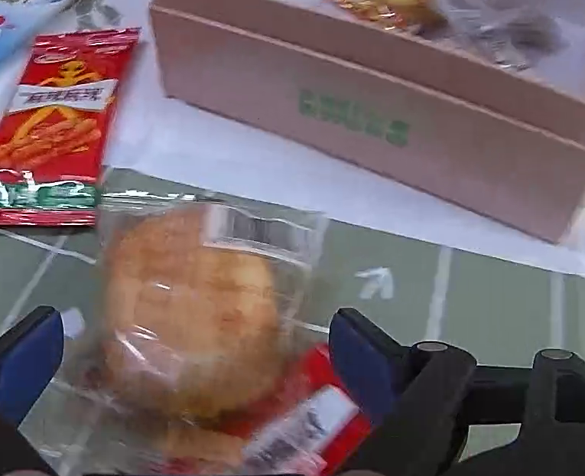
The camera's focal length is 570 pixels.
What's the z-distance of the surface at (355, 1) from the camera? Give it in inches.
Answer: I'd say 12 inches.
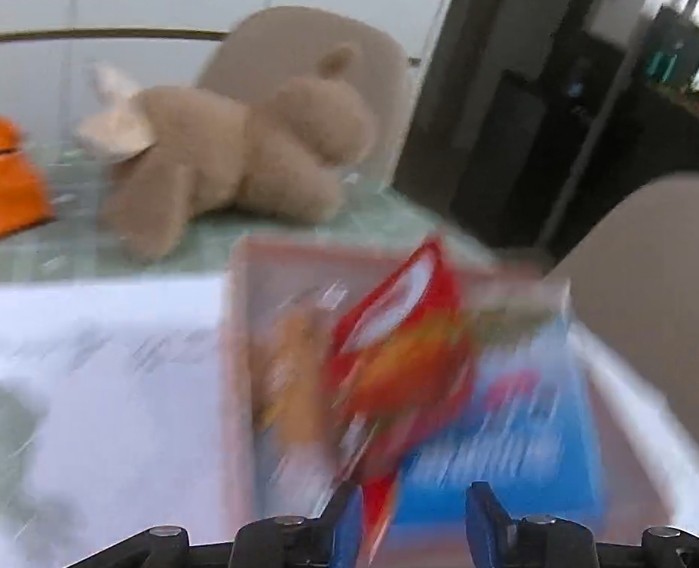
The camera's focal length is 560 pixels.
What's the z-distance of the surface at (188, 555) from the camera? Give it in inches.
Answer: I'd say 3 inches.
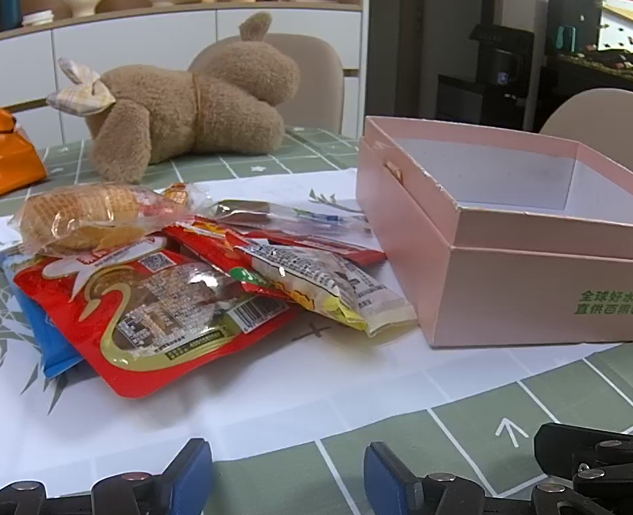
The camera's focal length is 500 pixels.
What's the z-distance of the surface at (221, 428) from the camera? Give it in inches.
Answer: I'd say 7 inches.
